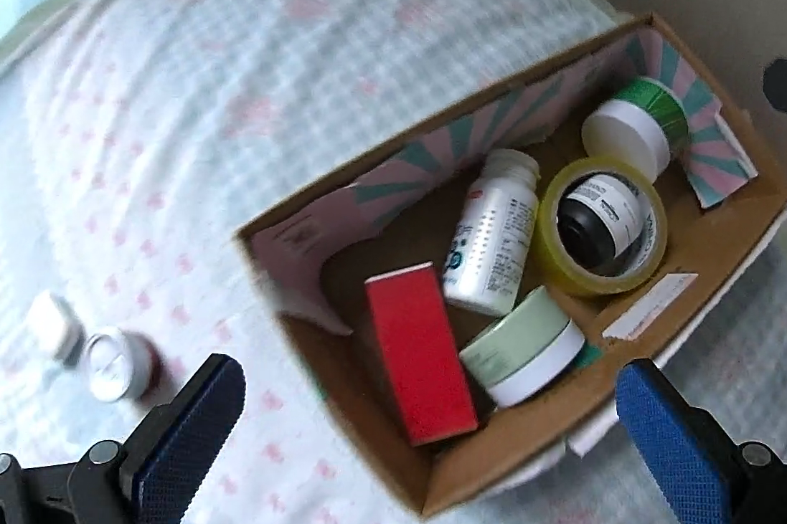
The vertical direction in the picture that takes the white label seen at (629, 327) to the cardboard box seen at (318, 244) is up.
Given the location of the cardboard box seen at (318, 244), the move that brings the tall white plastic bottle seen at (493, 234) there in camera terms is 10.9 cm left, 0.6 cm down and 0.1 cm forward.
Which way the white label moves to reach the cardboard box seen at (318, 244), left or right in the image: left.
